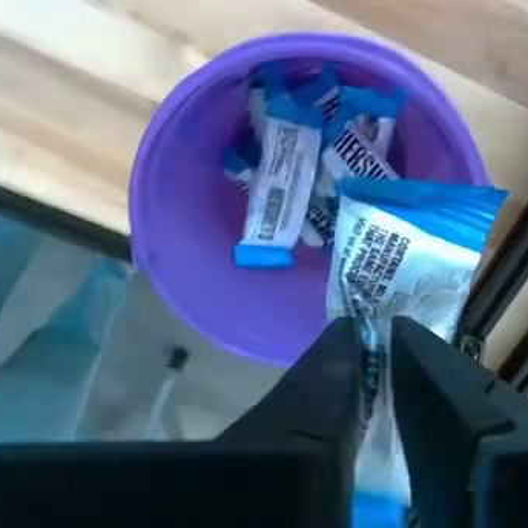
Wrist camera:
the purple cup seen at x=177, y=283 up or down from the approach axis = down
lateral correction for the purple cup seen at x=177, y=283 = left
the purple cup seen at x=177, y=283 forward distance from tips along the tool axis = 4.6 inches
